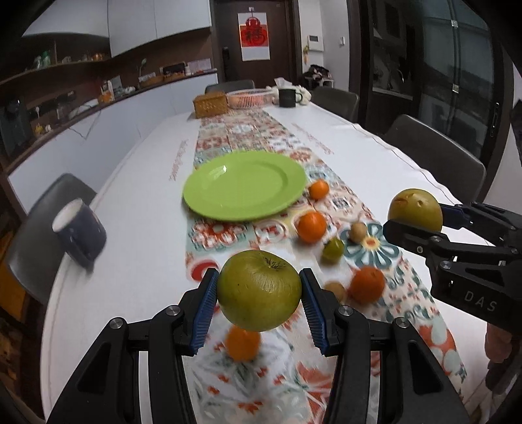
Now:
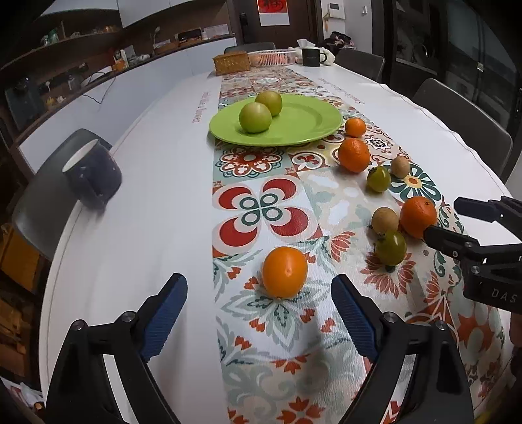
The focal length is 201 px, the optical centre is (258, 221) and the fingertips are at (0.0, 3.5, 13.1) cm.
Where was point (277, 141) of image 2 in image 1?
[243, 213]
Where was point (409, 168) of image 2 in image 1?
[366, 231]
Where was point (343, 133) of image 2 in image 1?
[306, 196]
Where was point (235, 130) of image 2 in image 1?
[206, 197]
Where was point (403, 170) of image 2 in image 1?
[359, 236]
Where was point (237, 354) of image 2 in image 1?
[210, 398]
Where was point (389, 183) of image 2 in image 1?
[344, 251]
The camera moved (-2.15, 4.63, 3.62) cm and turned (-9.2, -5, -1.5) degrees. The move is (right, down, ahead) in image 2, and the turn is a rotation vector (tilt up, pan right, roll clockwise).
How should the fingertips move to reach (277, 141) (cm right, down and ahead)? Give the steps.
In image 1: (243, 213)
Lens distortion: too large to triangulate
Depth ~ 24.3 cm
Right of the camera ~ 2.4 cm
Down from the camera ~ -10.4 cm
Offset = (right, down, depth) - fingertips = (2.4, -10.4, 24.3) - (0.0, 3.5, 13.1) = (2.4, -13.9, 11.2) cm
Is that point where the fingertips would close? no
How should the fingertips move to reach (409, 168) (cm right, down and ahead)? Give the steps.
In image 1: (366, 231)
Lens distortion: too large to triangulate
Depth ~ 18.8 cm
Right of the camera ~ 18.4 cm
Down from the camera ~ -6.5 cm
Offset = (right, down, depth) - fingertips = (18.4, -6.5, 18.8) - (0.0, 3.5, 13.1) = (18.4, -10.0, 5.7) cm
Is that point where the fingertips would close? no
